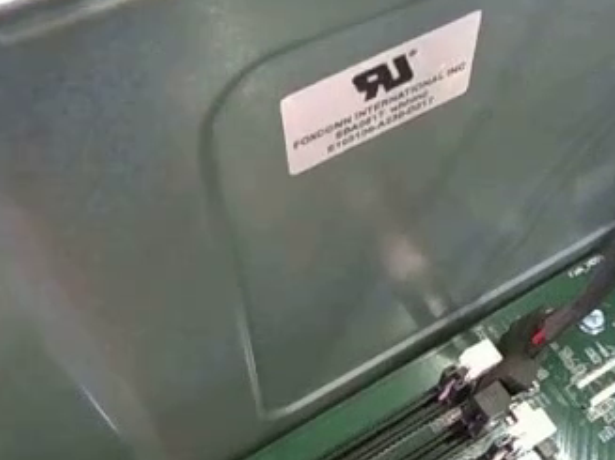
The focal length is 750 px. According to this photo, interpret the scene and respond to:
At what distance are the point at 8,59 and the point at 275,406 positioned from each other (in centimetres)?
12.3

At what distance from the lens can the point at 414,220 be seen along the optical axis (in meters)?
0.137

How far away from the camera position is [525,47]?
10.9 cm

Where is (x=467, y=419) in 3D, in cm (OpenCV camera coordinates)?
(3.9, 4.6, 17.7)

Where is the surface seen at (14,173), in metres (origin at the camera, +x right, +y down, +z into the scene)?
(-0.029, -0.006, 0.078)

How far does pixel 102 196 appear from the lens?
8.7cm

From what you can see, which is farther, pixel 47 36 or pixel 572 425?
pixel 572 425

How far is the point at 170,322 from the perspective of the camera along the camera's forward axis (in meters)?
0.119

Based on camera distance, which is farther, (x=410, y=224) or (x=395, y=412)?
(x=395, y=412)

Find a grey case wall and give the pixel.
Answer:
[153,177]

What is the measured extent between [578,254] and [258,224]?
0.427ft

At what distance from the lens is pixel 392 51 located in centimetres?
9.4

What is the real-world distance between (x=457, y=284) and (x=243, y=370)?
59mm

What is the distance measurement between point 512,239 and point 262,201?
0.289ft

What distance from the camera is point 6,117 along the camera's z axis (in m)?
0.071

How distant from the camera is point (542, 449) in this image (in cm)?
16.4

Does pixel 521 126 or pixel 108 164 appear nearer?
pixel 108 164

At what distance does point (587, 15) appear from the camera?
11.2 cm
